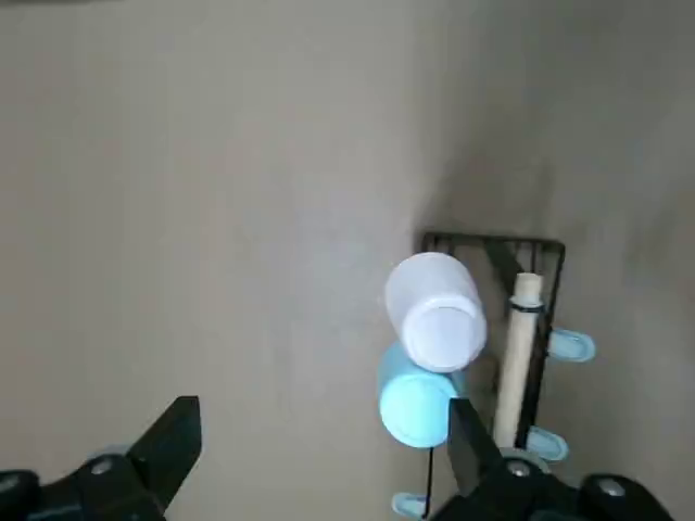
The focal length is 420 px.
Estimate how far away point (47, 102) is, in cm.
45.8
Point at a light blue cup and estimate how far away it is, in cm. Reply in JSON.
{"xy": [416, 395], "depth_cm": 29.2}
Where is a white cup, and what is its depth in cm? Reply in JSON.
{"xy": [432, 301], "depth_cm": 26.5}
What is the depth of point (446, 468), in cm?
48.5
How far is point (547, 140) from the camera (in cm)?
37.8
